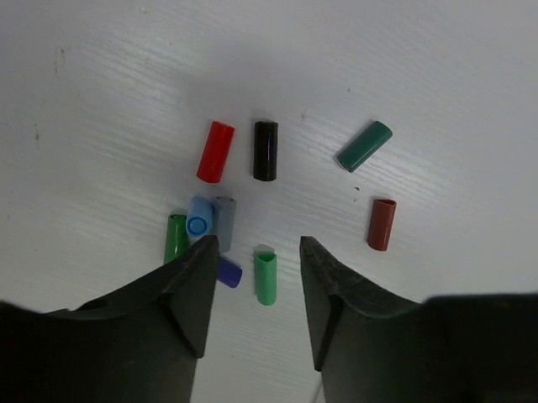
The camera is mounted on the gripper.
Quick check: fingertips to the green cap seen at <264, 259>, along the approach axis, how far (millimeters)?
About 15 mm.
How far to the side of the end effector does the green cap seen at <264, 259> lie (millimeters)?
2 mm to the right.
